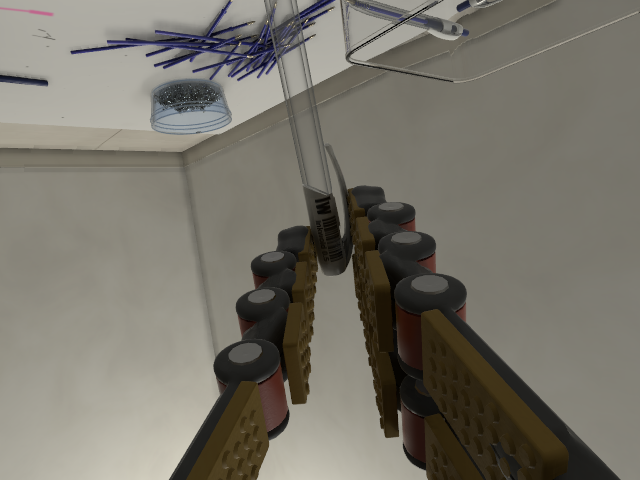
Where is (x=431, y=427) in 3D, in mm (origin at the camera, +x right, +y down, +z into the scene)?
(23, 39, 101)

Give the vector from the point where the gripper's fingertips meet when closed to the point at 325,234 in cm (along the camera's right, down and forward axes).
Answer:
(-0.3, -1.1, 0.5)

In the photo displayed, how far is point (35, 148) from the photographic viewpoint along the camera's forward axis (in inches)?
79.86

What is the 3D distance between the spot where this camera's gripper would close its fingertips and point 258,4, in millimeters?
301

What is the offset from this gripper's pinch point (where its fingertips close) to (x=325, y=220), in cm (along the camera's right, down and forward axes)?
(-0.3, -1.6, 0.3)

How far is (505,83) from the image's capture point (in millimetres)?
1288

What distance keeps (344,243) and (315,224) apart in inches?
0.59

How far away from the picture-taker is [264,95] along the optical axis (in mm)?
610

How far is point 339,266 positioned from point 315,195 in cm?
2.9

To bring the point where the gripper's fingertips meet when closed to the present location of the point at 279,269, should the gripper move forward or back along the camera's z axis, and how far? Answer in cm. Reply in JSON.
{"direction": "back", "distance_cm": 1.9}

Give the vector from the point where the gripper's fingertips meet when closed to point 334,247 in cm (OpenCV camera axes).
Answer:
(0.0, -0.6, 0.7)

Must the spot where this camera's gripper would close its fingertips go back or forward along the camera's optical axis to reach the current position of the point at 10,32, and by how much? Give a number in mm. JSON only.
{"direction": "forward", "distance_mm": 201}

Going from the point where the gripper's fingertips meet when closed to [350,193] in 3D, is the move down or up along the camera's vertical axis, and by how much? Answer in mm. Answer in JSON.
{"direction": "up", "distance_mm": 26}

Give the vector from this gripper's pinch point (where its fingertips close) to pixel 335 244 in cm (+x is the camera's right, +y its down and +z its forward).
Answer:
(0.0, -0.7, 0.7)

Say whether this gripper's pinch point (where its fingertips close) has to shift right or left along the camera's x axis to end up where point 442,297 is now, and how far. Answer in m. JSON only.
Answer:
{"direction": "right", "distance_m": 0.019}

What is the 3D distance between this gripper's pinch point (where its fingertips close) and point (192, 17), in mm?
312

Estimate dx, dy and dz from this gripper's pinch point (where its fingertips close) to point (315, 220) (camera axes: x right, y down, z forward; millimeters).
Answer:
(-7, -16, 3)

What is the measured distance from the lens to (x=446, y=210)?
1453mm

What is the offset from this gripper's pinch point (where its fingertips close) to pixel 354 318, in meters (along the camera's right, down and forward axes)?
(0.121, 0.279, 1.600)
